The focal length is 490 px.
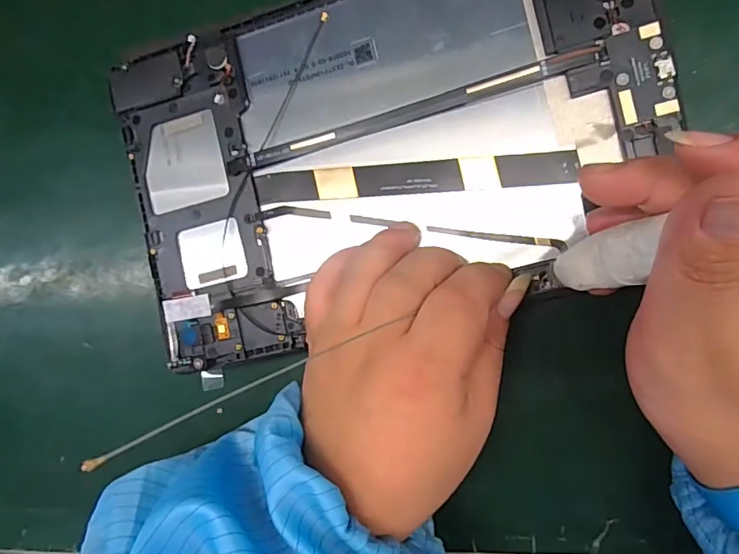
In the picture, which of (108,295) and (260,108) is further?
(108,295)

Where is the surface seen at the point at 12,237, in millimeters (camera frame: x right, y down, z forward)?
(-197, -23, 304)

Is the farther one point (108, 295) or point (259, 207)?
point (108, 295)

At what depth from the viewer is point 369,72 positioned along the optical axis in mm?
218

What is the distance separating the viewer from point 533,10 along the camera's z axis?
0.639ft

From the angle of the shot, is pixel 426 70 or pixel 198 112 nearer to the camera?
pixel 426 70

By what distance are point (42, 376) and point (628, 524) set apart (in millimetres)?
315

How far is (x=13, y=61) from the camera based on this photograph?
0.31 metres

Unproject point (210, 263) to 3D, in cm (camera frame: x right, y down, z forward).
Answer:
(-7.2, -0.6, 24.2)

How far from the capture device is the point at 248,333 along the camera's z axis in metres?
0.24

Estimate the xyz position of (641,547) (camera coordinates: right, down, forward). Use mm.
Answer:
(124, 123, 212)

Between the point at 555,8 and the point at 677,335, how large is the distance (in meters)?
0.14

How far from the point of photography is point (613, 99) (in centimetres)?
18.6

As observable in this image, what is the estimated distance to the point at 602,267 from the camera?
0.16m

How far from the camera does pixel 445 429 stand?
0.17 metres

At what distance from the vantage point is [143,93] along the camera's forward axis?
0.810 feet

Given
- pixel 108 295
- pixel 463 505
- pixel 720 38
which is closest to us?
pixel 720 38

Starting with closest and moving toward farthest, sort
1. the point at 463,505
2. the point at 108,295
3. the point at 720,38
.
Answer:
1. the point at 720,38
2. the point at 463,505
3. the point at 108,295

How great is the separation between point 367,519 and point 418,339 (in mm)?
65

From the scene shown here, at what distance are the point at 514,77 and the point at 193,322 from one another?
182 millimetres

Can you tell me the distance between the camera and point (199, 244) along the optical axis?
243 mm

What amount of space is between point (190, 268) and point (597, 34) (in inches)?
8.06

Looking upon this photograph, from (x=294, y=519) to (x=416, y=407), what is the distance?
54mm
